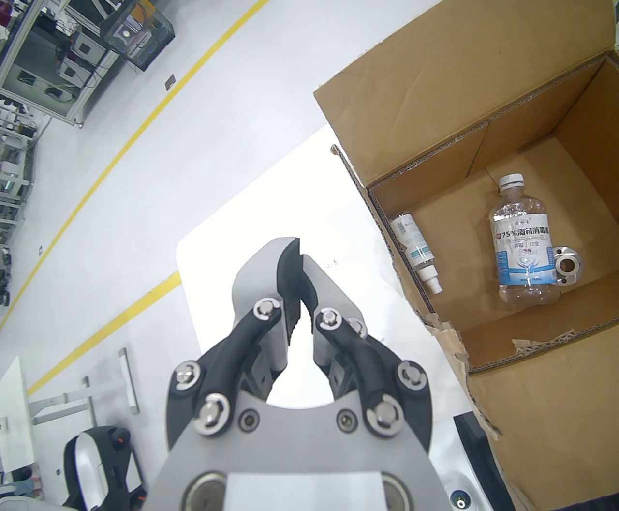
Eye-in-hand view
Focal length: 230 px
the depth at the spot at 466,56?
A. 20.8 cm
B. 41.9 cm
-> A
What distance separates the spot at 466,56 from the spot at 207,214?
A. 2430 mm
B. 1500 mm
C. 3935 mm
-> B
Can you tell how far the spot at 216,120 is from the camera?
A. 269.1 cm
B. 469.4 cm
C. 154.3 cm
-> C
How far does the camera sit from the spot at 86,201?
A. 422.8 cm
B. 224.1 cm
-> B
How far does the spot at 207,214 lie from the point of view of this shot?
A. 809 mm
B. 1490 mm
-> B
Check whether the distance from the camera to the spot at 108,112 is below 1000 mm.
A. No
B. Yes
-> A
